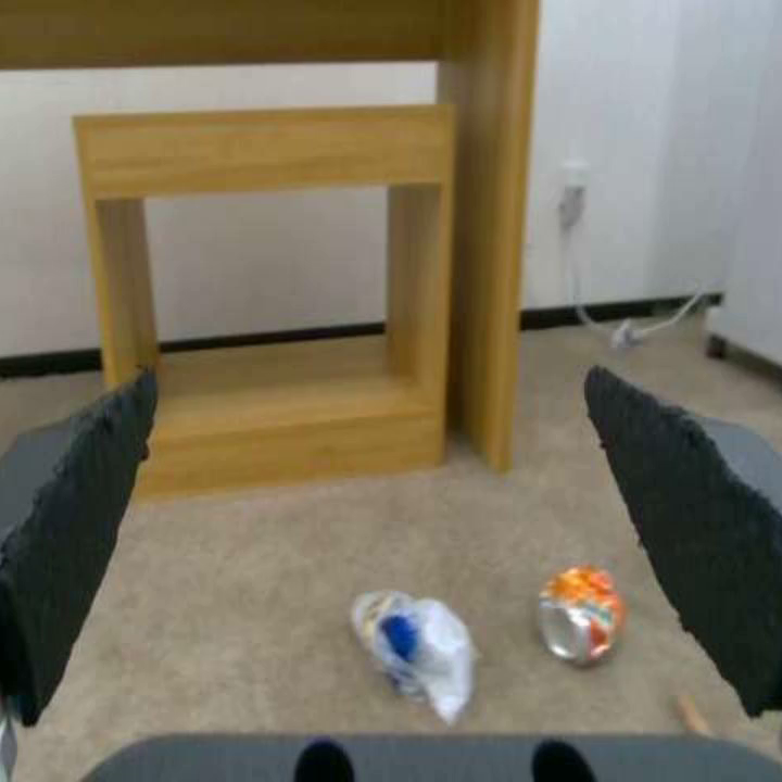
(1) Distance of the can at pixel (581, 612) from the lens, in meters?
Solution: 0.588 m
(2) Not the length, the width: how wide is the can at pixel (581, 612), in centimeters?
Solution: 9.8 cm
